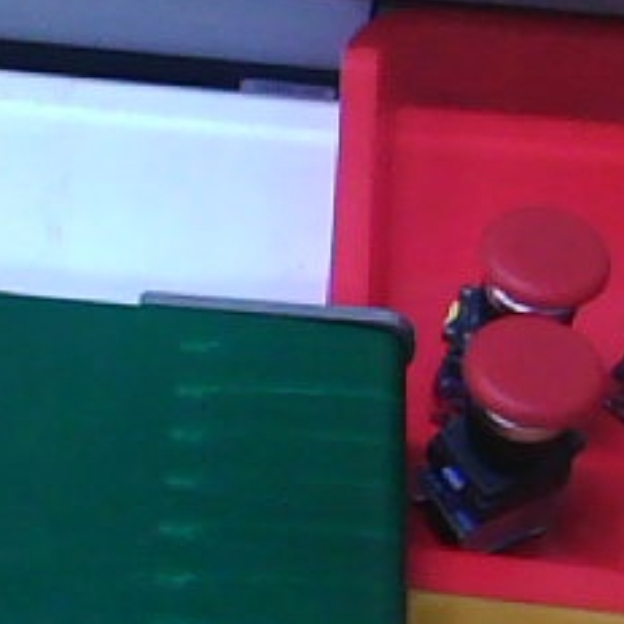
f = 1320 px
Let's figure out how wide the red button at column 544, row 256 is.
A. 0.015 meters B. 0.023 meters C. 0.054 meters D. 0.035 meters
D. 0.035 meters
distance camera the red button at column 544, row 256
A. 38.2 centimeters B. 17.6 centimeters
A. 38.2 centimeters
